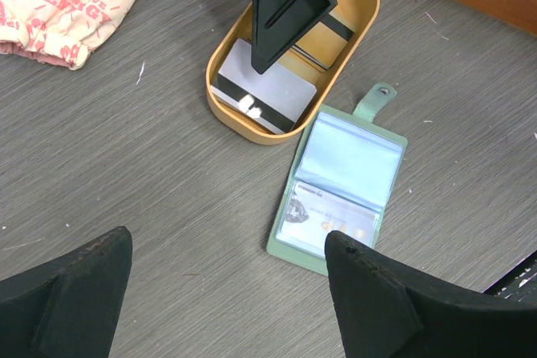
Horizontally, the pale green folding card holder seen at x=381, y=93 is offset from the gripper to the right.
The axial distance from the jaws to the pale green folding card holder is 19 cm.
